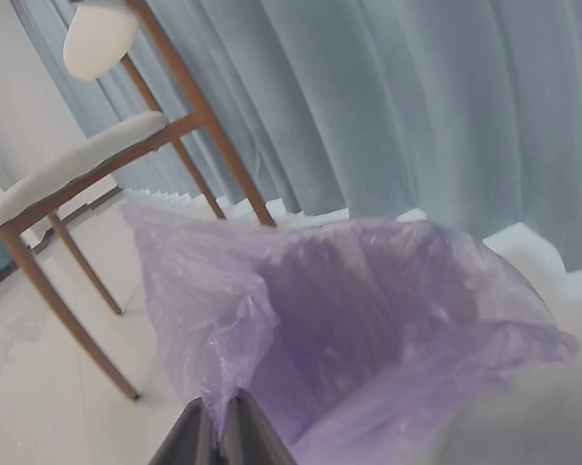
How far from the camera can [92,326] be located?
78.4 centimetres

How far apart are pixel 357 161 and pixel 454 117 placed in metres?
0.206

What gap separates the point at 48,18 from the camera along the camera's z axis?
1.314 m

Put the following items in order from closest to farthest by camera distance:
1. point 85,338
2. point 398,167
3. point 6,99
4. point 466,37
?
point 466,37, point 85,338, point 398,167, point 6,99

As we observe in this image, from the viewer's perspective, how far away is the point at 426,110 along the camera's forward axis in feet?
1.413

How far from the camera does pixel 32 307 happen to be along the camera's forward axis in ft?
3.822

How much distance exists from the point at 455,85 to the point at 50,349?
1241 millimetres

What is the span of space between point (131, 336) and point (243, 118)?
627 millimetres

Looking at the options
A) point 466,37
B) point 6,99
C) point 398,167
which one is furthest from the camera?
point 6,99

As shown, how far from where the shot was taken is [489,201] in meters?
0.463

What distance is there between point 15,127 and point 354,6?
3.685 metres

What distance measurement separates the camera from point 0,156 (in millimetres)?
2277

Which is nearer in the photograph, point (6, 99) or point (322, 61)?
point (322, 61)

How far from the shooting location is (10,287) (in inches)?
68.94

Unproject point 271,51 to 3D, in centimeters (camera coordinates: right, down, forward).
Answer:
(-2.7, -36.7, 56.0)

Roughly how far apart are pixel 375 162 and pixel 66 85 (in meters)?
2.902

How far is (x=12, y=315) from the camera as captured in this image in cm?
118.7

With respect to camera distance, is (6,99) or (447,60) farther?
(6,99)

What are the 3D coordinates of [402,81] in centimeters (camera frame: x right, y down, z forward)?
(18.4, -23.6, 45.0)

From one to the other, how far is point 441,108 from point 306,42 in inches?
9.46

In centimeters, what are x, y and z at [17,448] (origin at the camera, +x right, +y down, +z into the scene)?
(-61.6, 52.1, 40.7)

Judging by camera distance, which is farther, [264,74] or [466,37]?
[264,74]

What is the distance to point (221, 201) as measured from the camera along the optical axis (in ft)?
3.798
